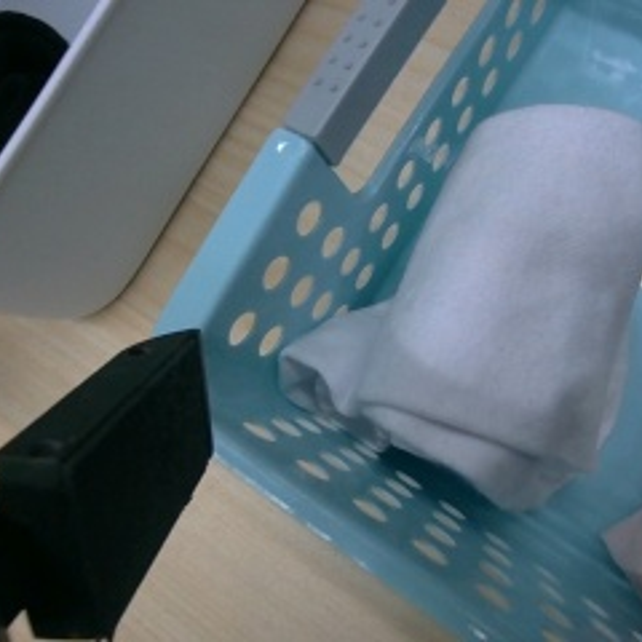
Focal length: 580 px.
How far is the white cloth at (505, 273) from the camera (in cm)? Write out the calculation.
Real size ≈ 8.9 cm
Opposite edges: (416, 453), (589, 107)
Apparent size = sqrt((589 - 416)^2 + (453 - 107)^2) = 387 px
Distance from the camera = focal length * real size / apparent size = 580 * 8.9 / 387 = 13.3 cm
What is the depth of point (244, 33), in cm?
19.9
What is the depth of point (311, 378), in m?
0.16
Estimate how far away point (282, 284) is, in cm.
14.0
